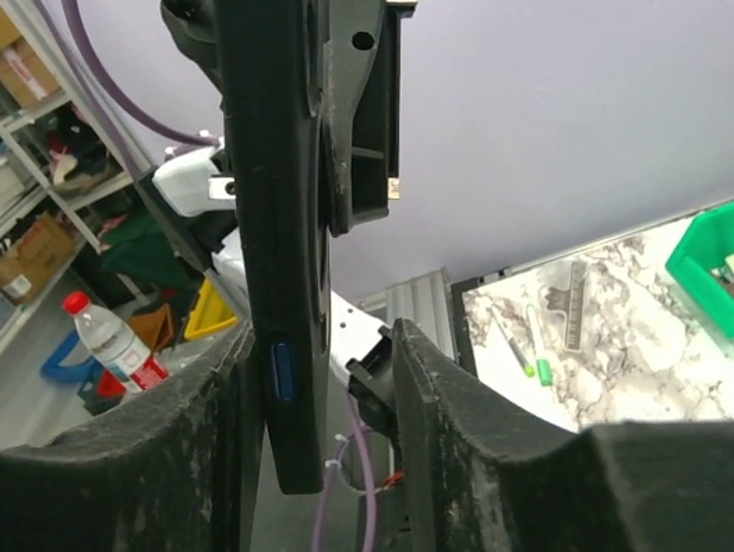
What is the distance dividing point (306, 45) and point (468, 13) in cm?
60.1

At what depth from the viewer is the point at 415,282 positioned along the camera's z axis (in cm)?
83.8

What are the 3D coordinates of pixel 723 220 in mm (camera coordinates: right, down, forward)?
(369, -58, 570)

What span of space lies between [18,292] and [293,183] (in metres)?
2.403

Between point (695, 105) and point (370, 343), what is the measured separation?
50.2 centimetres

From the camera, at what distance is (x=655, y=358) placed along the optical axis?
565 mm

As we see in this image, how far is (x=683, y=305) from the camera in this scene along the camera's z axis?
1.958 feet

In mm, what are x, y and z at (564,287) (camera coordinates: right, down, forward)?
(246, 13, 688)

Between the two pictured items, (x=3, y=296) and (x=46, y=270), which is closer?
(x=3, y=296)

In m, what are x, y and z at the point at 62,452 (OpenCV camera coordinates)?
(-0.034, 0.020, 0.060)

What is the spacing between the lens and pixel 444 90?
2.179ft

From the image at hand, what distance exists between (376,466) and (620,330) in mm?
307

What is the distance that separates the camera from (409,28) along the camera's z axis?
0.622m

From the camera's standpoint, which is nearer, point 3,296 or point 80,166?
point 3,296

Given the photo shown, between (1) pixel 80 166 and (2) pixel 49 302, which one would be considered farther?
(2) pixel 49 302

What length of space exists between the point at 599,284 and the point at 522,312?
9.7cm

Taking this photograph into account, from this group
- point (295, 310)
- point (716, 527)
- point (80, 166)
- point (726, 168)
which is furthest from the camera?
point (80, 166)

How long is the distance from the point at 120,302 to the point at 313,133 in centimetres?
288.0

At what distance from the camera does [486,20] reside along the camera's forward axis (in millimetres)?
614

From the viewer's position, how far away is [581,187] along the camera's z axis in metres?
0.739

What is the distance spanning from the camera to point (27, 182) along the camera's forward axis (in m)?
2.343

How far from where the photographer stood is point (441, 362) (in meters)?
0.108

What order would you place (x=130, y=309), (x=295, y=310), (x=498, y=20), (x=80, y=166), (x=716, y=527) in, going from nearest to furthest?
1. (x=716, y=527)
2. (x=295, y=310)
3. (x=498, y=20)
4. (x=80, y=166)
5. (x=130, y=309)
